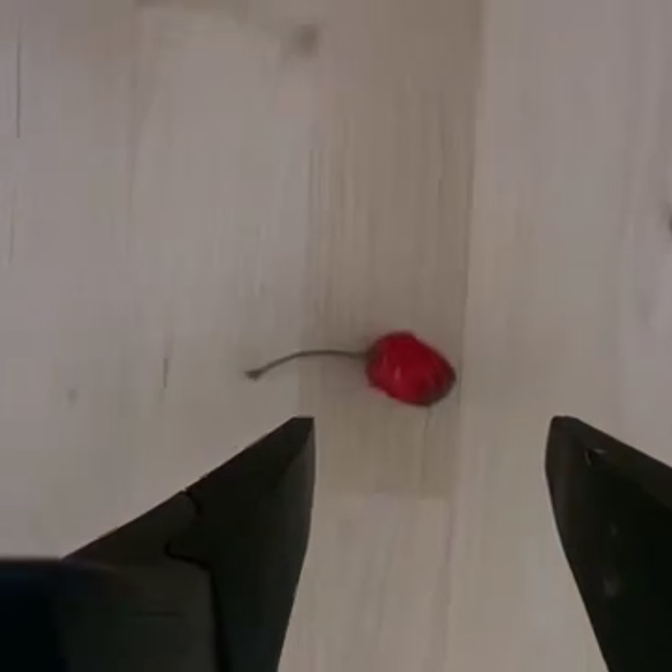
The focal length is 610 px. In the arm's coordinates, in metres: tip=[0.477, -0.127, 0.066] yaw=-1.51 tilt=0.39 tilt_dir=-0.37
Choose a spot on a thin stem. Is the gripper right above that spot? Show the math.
Thin stem: pixel (320, 353)
Going straight down, the gripper lands at: (357, 411)
Offset right in the picture ≈ -0.011 m
Offset up in the picture ≈ 0.017 m
Picture right, in the arm's axes = (cos(yaw), sin(yaw)) = (cos(-1.51), sin(-1.51)) = (0.061, -0.998)
Picture up, in the arm's axes = (-sin(yaw), cos(yaw)) = (0.998, 0.061)
Move = offset right × picture right + offset up × picture up = -0.011 × (0.061, -0.998) + 0.017 × (0.998, 0.061) = (0.016, 0.012) m
New position = tip + move = (0.477, -0.127) + (0.016, 0.012) = (0.493, -0.115) m
Length of the move = √(0.016² + 0.012²) = 0.02000 m
Lined up (within 0.02 m)? 0.02000 ≥ 0.02, so no
